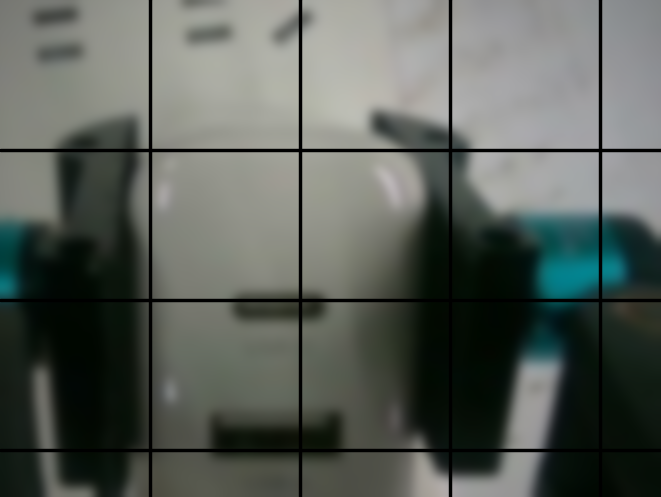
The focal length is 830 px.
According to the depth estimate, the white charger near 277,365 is 9.7 cm from the camera.
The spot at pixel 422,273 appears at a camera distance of 9.9 cm.
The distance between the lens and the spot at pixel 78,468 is 8.8 cm.
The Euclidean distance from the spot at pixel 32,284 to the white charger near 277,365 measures 2.9 cm.
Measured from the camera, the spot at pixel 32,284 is 8.6 cm away.
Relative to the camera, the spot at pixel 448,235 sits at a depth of 9.3 cm.
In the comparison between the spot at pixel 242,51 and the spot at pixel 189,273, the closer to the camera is the spot at pixel 189,273.
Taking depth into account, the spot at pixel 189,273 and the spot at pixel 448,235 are 2.9 cm apart.
